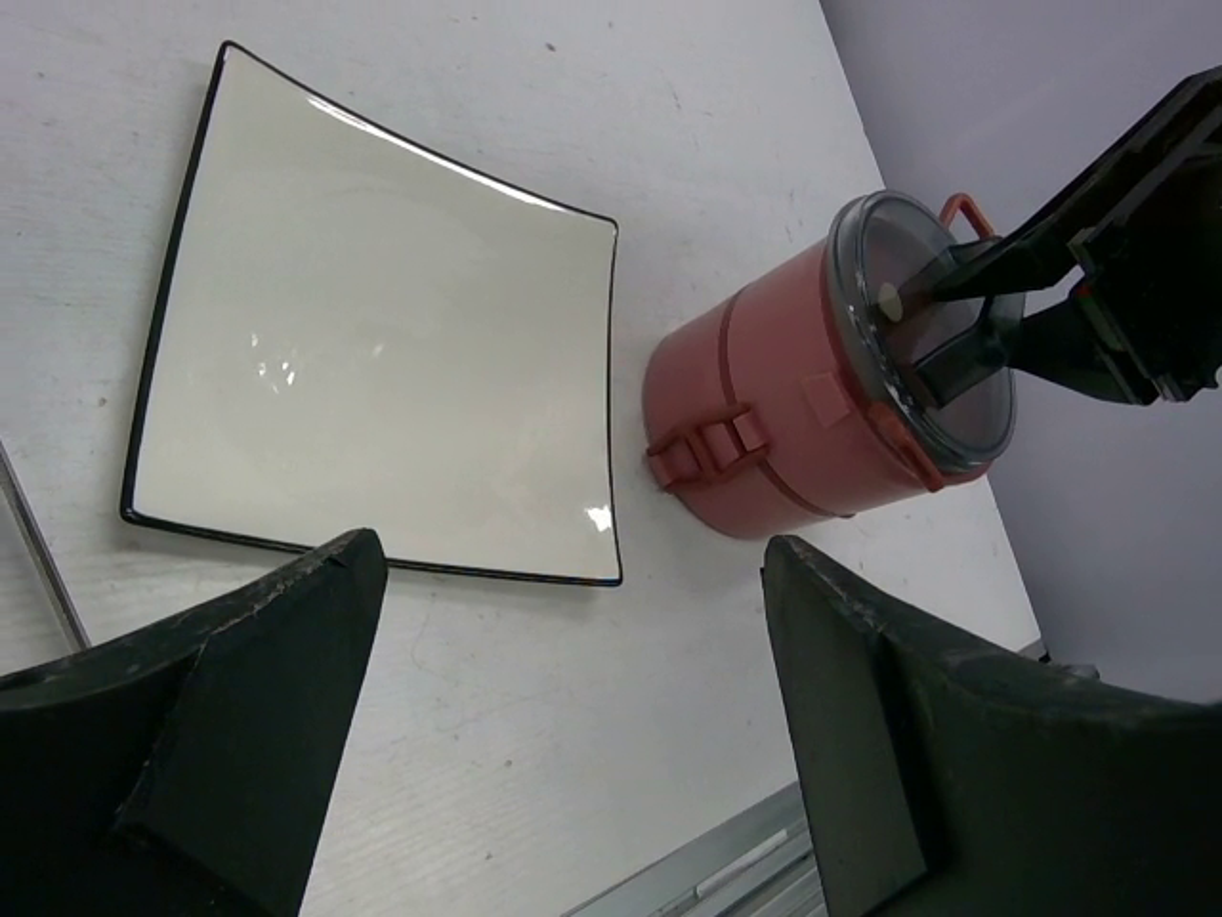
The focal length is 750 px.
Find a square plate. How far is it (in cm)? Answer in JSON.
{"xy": [379, 335], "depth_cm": 34.6}
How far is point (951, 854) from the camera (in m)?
0.072
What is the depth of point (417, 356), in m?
0.355
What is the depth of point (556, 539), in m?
0.364
